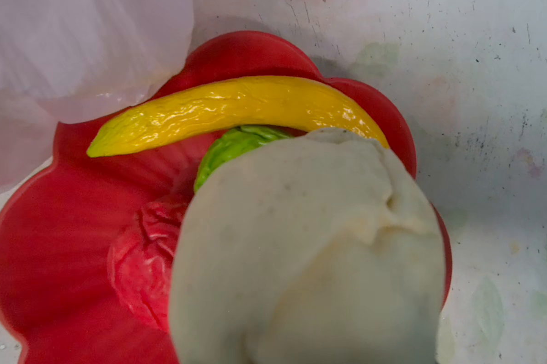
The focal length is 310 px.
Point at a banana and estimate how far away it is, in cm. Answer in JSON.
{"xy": [238, 110], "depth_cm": 17.5}
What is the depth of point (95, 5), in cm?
10.1
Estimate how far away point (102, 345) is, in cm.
18.4
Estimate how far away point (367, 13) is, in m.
0.268
